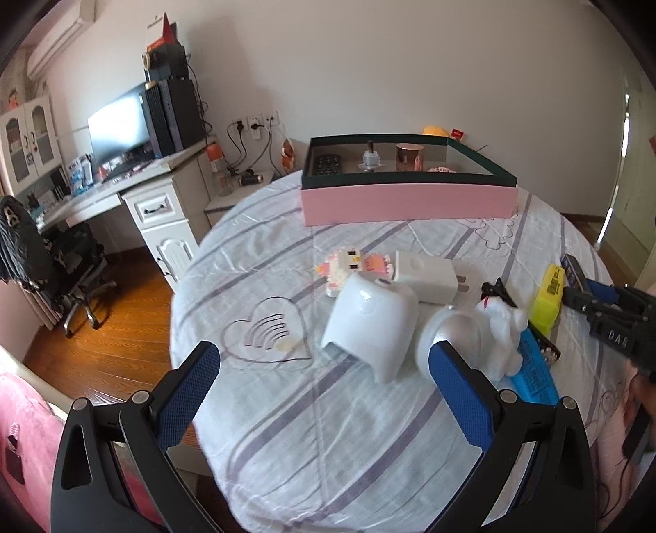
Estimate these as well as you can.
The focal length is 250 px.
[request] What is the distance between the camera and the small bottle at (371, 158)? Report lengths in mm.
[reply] 309
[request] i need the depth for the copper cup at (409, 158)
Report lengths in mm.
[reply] 350
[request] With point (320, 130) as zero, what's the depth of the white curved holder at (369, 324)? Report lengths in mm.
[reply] -1093
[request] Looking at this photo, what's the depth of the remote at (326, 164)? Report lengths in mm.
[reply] 406
